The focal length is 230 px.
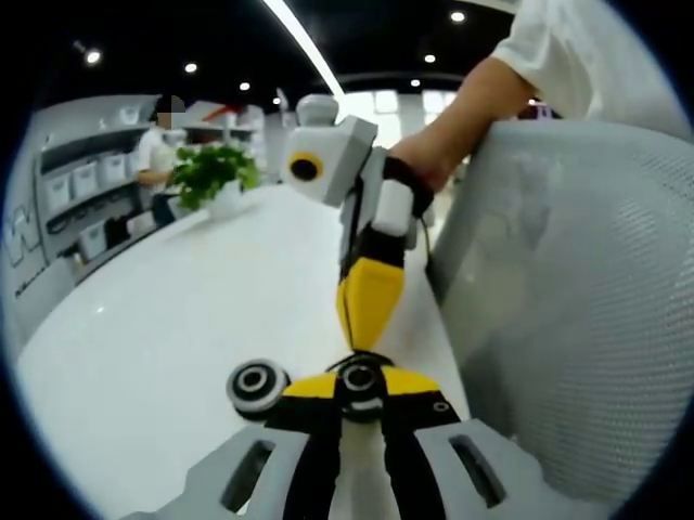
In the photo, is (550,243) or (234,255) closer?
(550,243)

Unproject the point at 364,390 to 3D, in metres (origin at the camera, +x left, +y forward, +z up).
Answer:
(-0.005, 0.114, -0.068)

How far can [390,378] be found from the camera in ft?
0.33

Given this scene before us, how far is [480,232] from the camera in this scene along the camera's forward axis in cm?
20.4

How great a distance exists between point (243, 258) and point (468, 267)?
33.9 centimetres

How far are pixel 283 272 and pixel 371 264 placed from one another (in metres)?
0.20

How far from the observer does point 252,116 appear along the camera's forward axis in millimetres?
3369

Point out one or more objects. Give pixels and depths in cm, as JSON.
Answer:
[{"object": "white pot", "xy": [225, 202], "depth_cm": 69.7}]

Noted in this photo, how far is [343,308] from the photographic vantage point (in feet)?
0.45

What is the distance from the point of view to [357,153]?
0.15 m

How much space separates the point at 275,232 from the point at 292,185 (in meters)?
0.31

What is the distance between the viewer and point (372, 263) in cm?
11.9

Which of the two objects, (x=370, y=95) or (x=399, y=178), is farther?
(x=370, y=95)

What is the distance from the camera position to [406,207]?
0.13 m

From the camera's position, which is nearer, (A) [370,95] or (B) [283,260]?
(B) [283,260]

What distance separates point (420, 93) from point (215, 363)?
557.3 cm

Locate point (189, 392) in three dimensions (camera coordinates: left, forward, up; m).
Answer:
(0.131, 0.126, -0.099)

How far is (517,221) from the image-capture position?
0.523 ft
